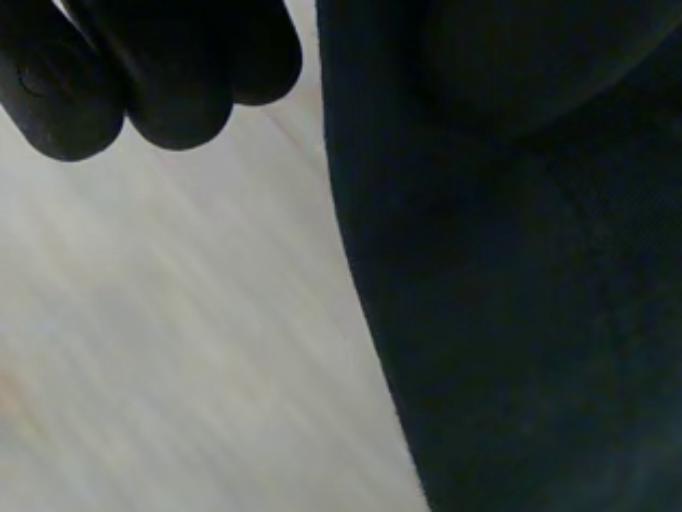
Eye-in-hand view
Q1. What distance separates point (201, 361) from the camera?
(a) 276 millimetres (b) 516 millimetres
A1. (b) 516 millimetres

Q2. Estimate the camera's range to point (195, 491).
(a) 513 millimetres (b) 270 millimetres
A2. (a) 513 millimetres

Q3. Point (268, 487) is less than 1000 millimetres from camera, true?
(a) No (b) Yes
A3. (b) Yes

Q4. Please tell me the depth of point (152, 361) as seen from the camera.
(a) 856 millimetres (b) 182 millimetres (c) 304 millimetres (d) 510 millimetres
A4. (d) 510 millimetres

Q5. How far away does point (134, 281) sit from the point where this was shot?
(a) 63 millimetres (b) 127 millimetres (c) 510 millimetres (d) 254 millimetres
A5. (c) 510 millimetres

